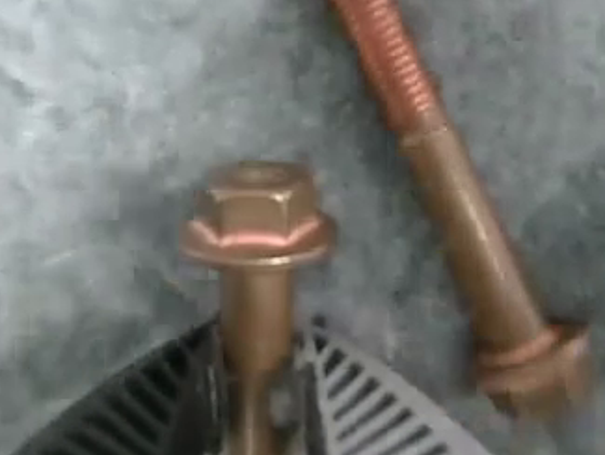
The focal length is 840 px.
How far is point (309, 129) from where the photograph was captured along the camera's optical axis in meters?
0.131

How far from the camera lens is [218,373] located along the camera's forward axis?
120 mm

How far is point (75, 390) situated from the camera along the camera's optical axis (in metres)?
0.145

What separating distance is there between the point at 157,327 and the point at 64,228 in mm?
23

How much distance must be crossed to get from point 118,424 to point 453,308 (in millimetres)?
57

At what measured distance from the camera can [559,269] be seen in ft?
0.434

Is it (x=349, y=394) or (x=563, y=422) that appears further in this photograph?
(x=563, y=422)

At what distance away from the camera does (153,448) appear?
0.333ft

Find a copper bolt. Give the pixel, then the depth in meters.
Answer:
(259,224), 0.111 meters

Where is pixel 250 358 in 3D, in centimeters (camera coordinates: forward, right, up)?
(11.9, -0.7, -1.9)

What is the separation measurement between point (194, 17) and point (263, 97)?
16 mm

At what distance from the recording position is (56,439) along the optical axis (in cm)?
10.2

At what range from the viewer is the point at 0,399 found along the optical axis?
0.147 meters

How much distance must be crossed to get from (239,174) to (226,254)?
0.012 meters

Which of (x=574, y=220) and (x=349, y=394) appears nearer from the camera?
(x=349, y=394)

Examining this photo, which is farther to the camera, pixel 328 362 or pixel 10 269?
pixel 10 269

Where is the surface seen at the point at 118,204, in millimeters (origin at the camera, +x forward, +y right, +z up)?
(138, -31, 4)

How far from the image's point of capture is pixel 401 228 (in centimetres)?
13.3
